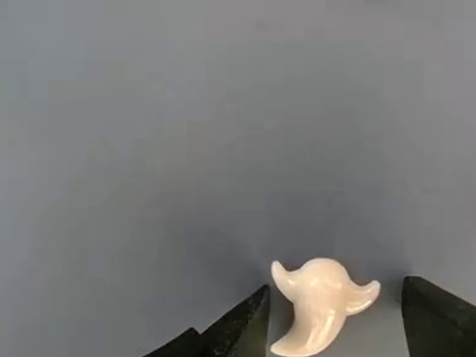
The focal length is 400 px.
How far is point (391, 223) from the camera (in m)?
0.102
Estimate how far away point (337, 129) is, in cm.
9.4
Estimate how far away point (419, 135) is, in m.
0.096
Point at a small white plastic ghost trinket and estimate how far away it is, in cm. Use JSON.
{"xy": [319, 301], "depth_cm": 10.4}
